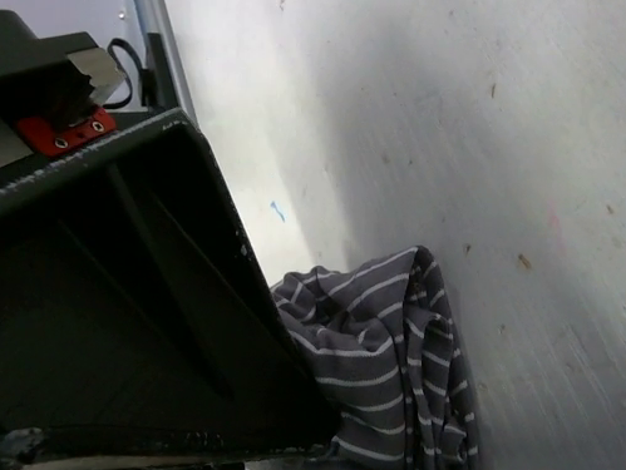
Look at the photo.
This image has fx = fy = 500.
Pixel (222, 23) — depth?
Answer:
10 in, roughly.
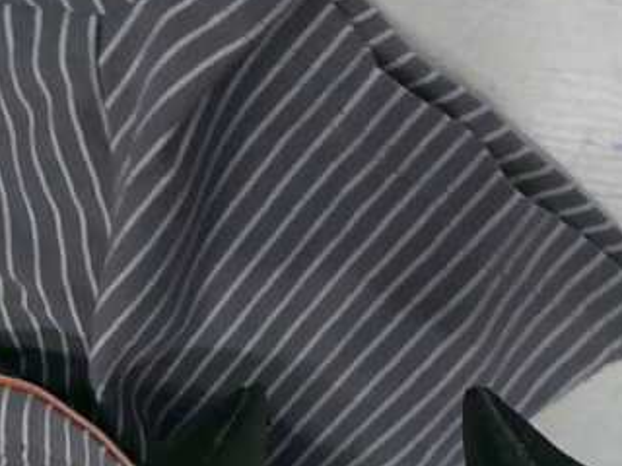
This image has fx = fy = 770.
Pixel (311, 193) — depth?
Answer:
7 in, roughly.
